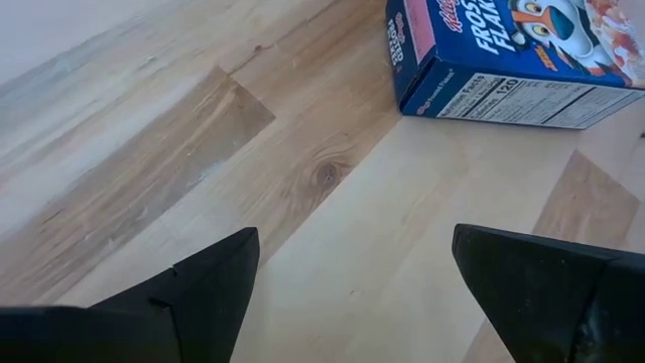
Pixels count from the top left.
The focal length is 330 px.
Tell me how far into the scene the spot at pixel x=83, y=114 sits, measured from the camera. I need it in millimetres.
139 mm
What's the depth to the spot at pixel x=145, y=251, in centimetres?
12.4 cm
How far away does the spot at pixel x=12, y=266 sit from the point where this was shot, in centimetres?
11.3 cm
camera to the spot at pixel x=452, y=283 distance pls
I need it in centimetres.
14.5 cm
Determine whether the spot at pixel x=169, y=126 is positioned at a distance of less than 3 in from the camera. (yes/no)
no
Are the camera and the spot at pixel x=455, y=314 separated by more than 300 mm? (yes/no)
no
